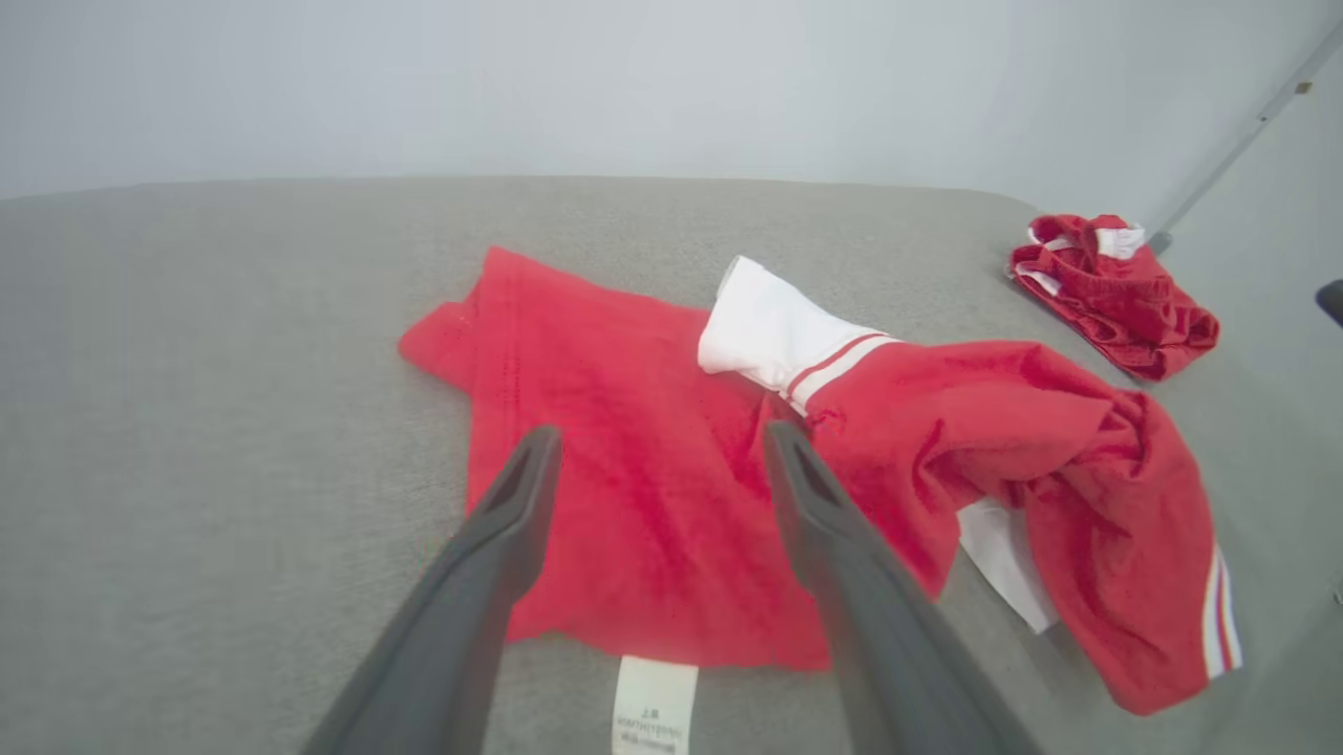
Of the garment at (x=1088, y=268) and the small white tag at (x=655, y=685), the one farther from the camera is the garment.
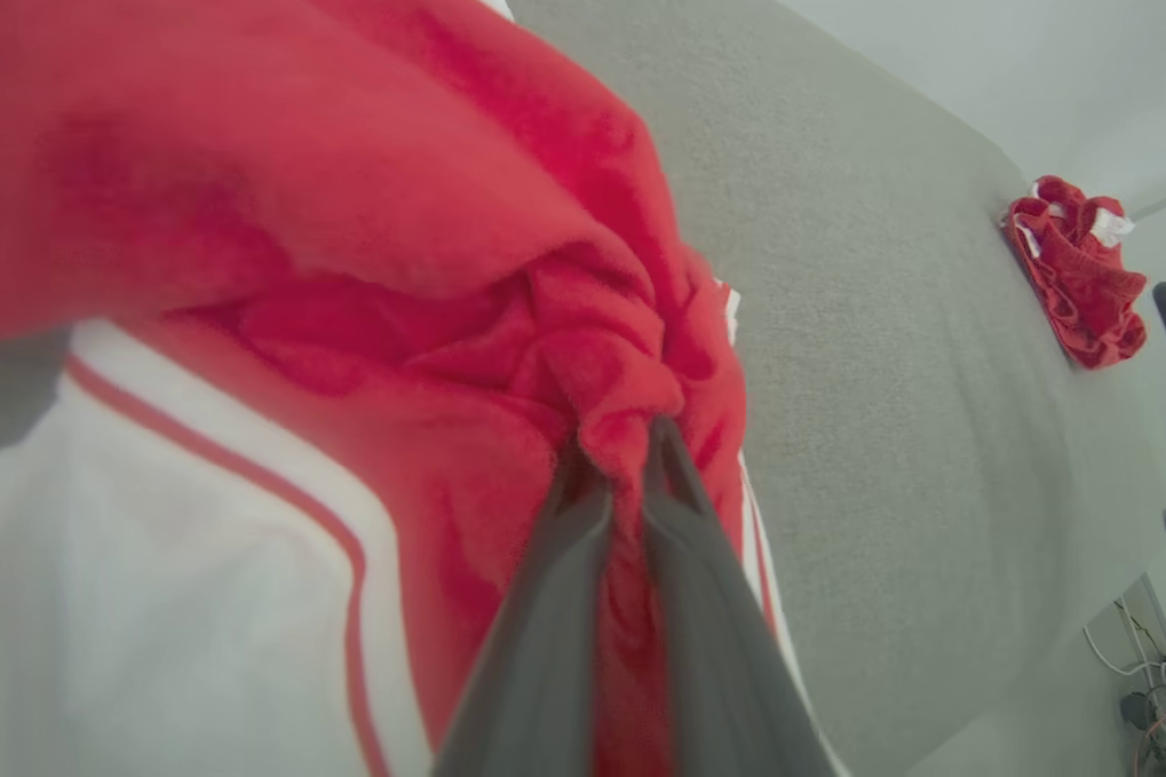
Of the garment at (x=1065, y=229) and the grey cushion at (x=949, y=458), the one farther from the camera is the garment.
